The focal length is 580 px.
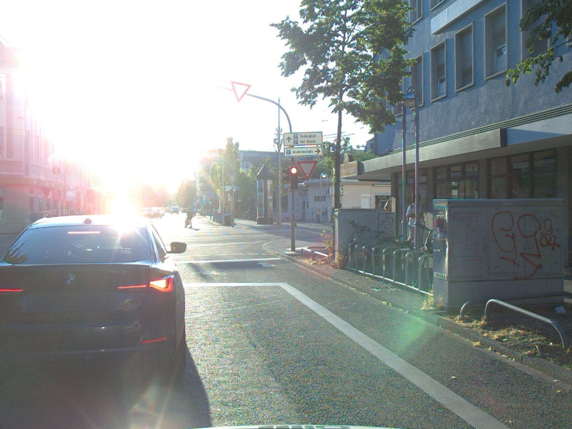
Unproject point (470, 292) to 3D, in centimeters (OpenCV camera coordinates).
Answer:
(283, 114, 893)

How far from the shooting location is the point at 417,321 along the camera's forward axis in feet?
27.3

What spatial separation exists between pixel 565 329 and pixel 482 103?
12135mm

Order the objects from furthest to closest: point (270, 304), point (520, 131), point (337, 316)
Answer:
point (520, 131)
point (270, 304)
point (337, 316)

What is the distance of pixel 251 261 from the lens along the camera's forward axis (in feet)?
58.9

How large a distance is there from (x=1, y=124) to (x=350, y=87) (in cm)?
3152

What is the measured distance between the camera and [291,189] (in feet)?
229

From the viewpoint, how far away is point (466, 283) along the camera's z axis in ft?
29.3

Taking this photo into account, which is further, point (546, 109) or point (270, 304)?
point (546, 109)

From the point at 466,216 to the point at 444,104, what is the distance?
1159cm

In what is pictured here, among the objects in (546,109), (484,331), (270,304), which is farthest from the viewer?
(546,109)

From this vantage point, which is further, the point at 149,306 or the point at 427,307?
the point at 427,307

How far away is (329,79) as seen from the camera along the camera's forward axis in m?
15.6

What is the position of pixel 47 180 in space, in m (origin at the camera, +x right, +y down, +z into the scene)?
(-19.74, -2.66, 47.35)

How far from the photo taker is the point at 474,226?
8.96 m

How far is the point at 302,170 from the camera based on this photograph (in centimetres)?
2216

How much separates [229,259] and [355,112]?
592cm

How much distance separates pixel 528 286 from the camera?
9.14m

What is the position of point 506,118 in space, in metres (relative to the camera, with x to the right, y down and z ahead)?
(6.09, -2.52, 16.04)

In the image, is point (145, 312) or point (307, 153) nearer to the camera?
point (145, 312)

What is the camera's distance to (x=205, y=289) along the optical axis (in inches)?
448

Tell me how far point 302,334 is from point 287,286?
4574mm

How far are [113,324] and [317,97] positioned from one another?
12.3 meters
